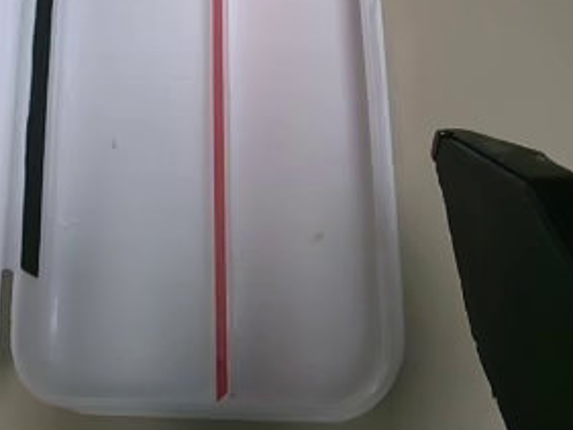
From the lens, the spot at [406, 390] is about 17.5 cm away.
Taking depth into account, the spot at [308, 106] and the spot at [1, 380] are 9.5 cm apart.
The camera sees the spot at [1, 380] at a depth of 18.1 cm.
